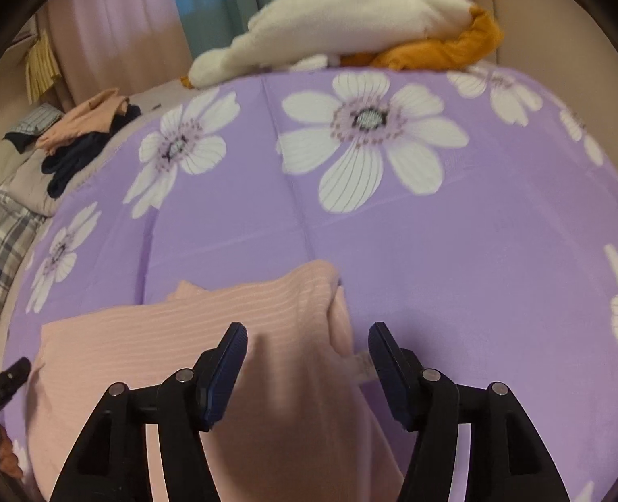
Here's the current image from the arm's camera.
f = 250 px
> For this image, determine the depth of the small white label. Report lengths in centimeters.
12.4 centimeters
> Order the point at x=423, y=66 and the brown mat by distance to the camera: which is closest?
Not in this picture
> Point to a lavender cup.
Not in this picture
